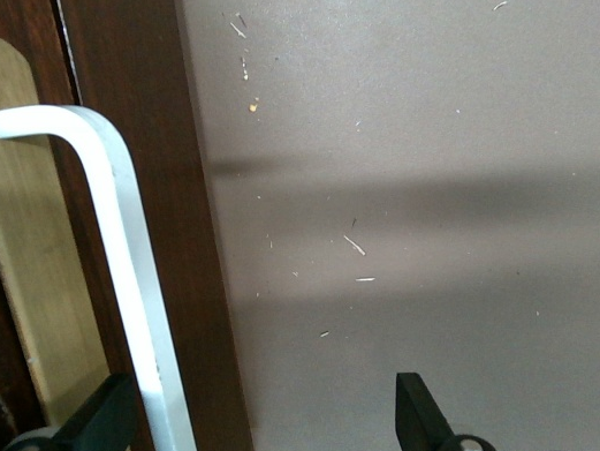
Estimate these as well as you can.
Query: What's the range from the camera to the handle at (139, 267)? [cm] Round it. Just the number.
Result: 13
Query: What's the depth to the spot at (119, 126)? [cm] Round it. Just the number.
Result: 18
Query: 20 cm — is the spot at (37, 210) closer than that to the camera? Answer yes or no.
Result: yes
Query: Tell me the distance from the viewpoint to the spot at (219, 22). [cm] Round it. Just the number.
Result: 25
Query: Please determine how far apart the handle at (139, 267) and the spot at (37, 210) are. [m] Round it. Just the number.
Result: 0.04
